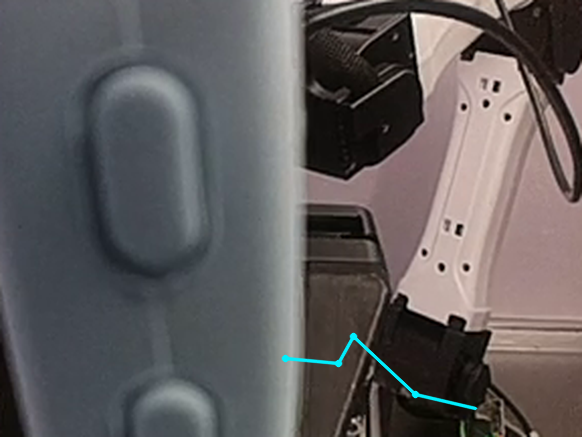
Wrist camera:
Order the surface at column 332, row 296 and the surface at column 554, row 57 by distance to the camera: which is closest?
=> surface at column 332, row 296
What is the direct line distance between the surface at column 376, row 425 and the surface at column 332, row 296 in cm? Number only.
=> 46.6
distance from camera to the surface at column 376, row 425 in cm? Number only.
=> 58.7
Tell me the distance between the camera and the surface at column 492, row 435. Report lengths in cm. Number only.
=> 57.7
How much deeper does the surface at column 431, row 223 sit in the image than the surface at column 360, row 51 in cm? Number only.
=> 21.7
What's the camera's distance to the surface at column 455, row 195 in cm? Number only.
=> 47.9
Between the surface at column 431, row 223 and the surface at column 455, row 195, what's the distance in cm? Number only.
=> 2.8
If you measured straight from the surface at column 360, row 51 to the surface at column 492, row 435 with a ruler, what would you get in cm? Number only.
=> 42.7
